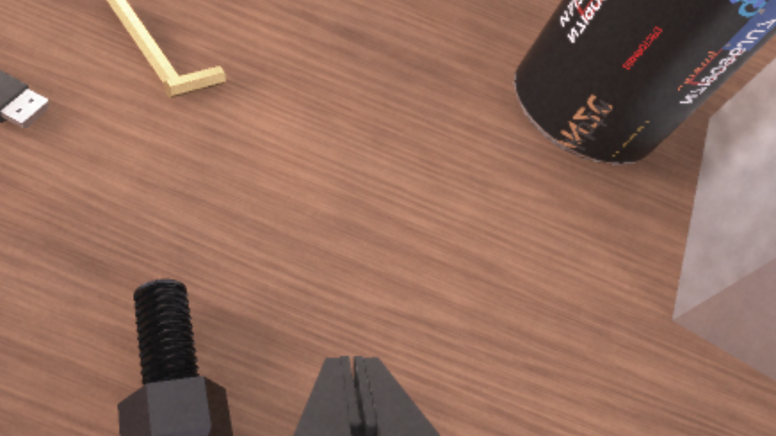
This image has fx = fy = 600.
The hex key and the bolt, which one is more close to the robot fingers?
the bolt

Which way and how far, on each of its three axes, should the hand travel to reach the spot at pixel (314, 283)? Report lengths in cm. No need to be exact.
left: 1 cm, up: 0 cm, forward: 7 cm

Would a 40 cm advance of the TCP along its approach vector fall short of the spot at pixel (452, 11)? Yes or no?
no

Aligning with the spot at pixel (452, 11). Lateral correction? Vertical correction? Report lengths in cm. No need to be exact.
right: 7 cm, up: 10 cm

